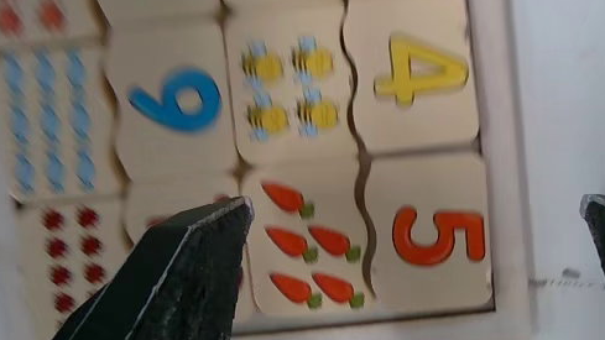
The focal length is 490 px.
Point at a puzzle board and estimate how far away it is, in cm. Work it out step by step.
Pixel: (199, 47)
Endpoints: (1, 121), (475, 76)
Apparent size = sqrt((475 - 1)^2 + (121 - 76)^2) = 476 px
True size ≈ 11.2 cm
Depth = focal length * true size / apparent size = 490 * 11.2 / 476 = 11.5 cm
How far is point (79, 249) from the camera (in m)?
0.12
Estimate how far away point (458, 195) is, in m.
0.11
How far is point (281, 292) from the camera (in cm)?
11.5
